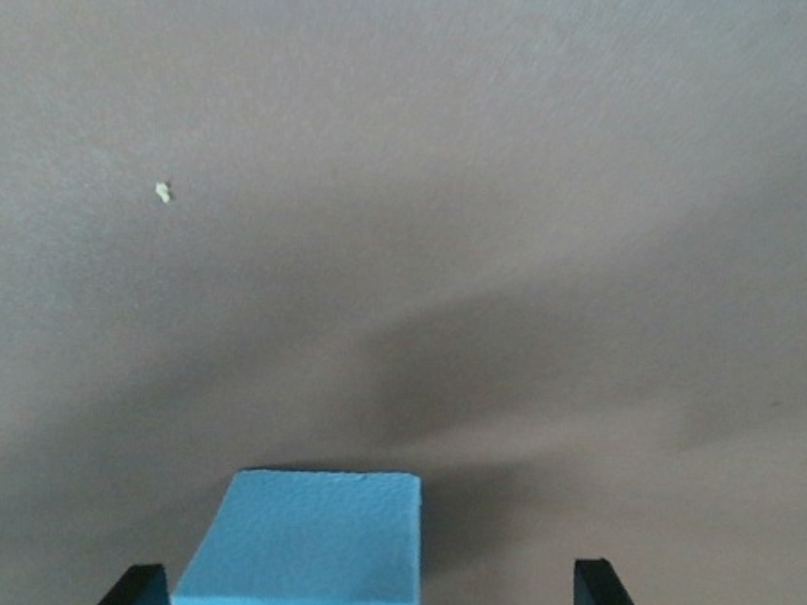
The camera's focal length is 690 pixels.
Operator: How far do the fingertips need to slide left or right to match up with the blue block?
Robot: 0.7 inches to the left
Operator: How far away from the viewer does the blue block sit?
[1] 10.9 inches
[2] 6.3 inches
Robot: [2] 6.3 inches
